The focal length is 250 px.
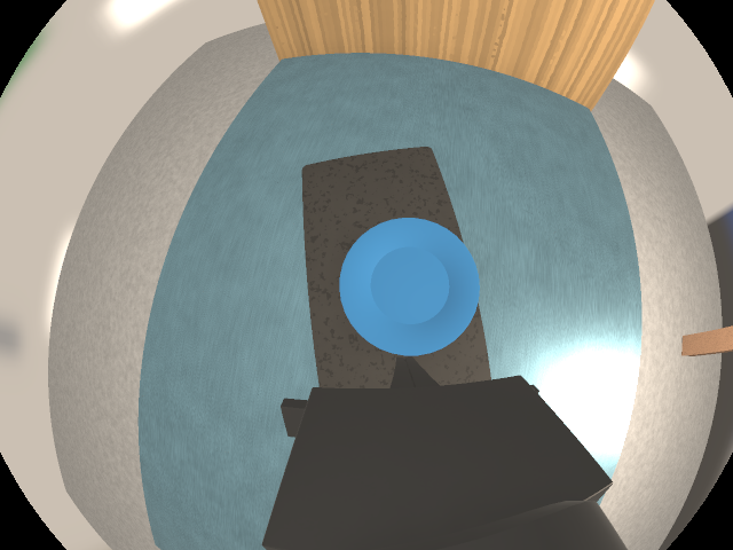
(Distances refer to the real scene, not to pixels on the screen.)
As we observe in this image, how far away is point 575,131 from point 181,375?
3.283ft

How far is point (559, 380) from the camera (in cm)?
28.4

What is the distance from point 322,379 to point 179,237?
15.32 inches

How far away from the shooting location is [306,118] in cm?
45.2

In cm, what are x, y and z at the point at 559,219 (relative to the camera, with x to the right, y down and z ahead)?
(34.2, -9.8, 35.0)

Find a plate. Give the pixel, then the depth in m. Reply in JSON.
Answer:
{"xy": [409, 287], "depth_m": 0.337}

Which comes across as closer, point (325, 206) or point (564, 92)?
point (325, 206)

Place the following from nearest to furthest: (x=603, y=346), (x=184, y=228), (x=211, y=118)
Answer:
(x=603, y=346) < (x=184, y=228) < (x=211, y=118)

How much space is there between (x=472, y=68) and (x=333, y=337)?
0.737m

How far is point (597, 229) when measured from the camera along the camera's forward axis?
1.111 ft

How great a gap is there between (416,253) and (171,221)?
1.995 metres

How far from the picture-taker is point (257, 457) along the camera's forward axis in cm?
29.0

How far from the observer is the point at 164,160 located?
68.84 inches

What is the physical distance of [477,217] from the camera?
1.189 feet

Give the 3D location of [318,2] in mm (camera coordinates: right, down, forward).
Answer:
(-121, -695, 367)

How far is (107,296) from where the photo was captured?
4.666ft

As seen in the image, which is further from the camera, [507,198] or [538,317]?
[507,198]

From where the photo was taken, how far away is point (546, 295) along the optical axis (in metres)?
0.321
